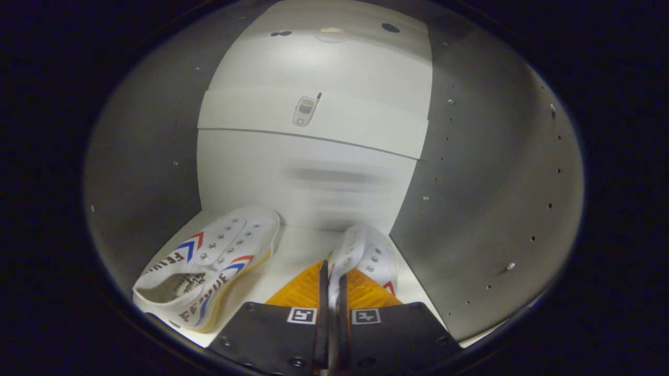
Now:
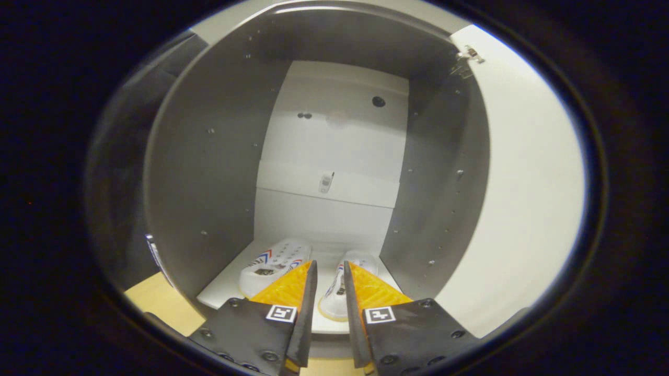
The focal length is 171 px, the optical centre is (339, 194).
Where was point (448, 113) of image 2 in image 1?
out of view
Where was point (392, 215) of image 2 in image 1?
[413, 172]
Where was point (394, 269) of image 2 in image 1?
[417, 264]
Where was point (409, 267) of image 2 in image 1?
[453, 267]
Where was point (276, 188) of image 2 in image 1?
[225, 126]
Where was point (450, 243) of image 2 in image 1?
[549, 231]
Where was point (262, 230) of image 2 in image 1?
[209, 196]
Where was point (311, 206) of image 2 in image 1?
[279, 151]
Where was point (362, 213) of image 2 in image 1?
[367, 164]
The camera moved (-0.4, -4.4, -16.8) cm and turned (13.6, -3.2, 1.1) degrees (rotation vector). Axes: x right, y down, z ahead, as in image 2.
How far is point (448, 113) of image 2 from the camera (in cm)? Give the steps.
In image 1: out of view, so can't triangulate
Depth by eye ≈ 21.1 cm
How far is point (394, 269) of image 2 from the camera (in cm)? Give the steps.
In image 1: (417, 264)
Lens distortion: too large to triangulate
Depth by eye ≈ 32.2 cm
